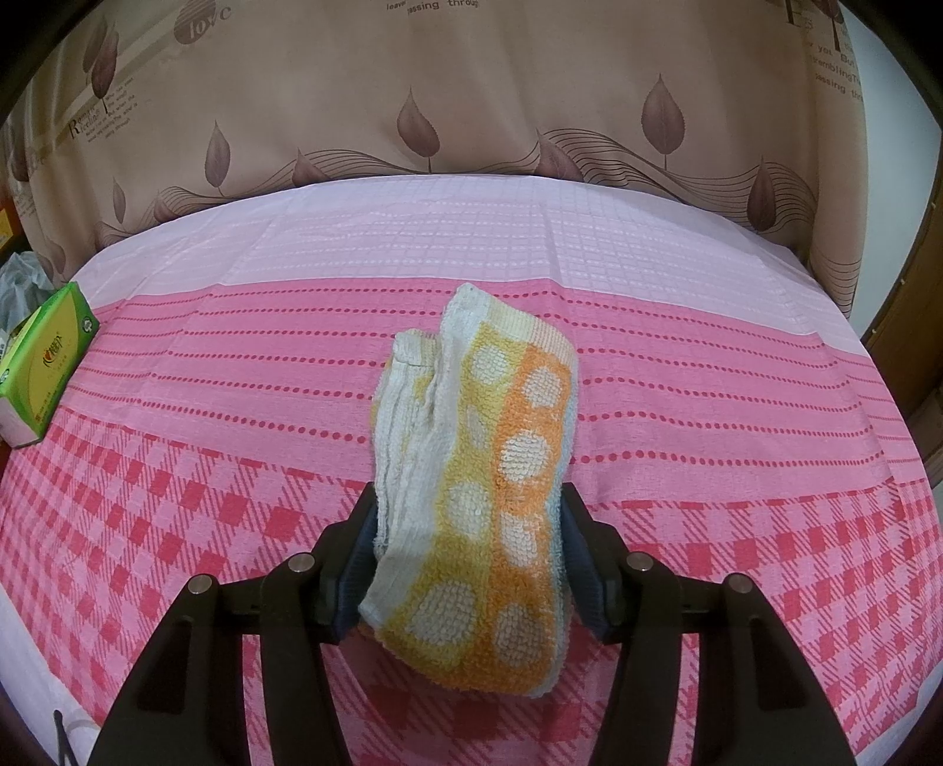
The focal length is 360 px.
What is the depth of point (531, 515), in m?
0.088
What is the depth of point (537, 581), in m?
0.078
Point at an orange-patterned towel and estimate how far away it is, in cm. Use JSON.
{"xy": [476, 405], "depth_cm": 10.3}
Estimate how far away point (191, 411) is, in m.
0.145
